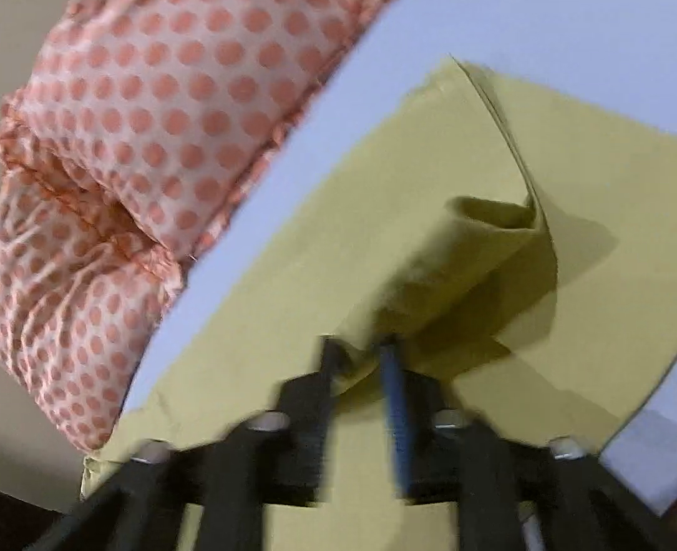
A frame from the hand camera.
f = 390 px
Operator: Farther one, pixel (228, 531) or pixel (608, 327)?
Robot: pixel (608, 327)
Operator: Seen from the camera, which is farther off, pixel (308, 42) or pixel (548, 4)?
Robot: pixel (308, 42)
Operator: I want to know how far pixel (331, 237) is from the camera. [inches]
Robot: 8.9
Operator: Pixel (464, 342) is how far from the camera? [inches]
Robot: 5.3
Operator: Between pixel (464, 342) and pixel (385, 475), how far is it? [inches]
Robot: 2.4
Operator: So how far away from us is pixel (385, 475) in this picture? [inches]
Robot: 5.4
